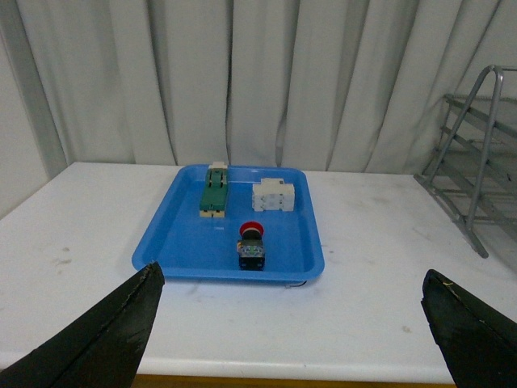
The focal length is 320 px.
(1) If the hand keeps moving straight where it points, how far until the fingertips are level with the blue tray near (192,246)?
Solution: Something like 32.1 cm.
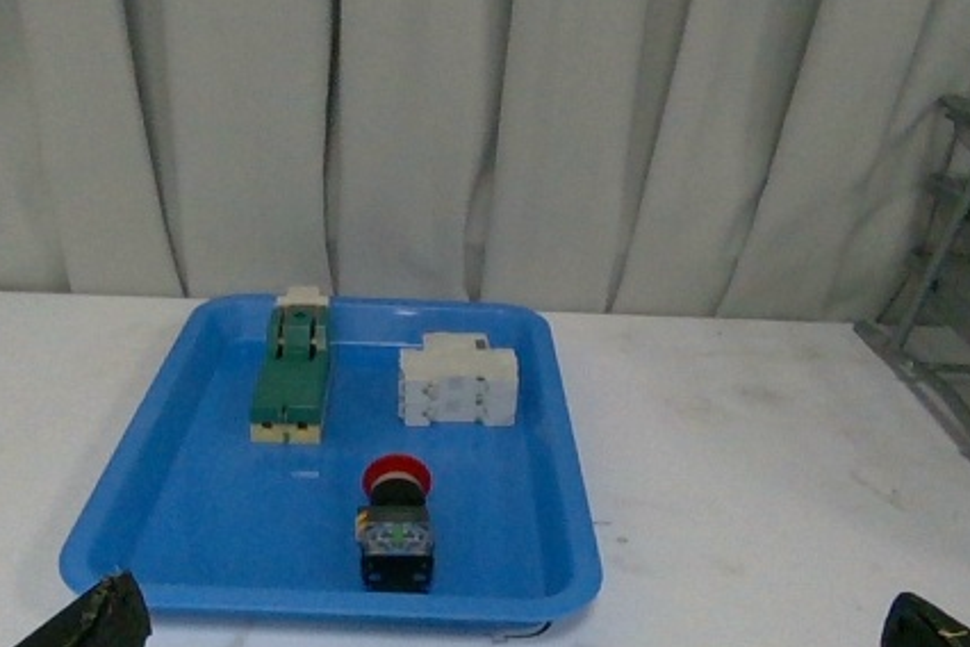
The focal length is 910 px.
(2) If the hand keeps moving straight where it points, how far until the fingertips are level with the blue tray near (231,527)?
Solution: Something like 32.3 cm.
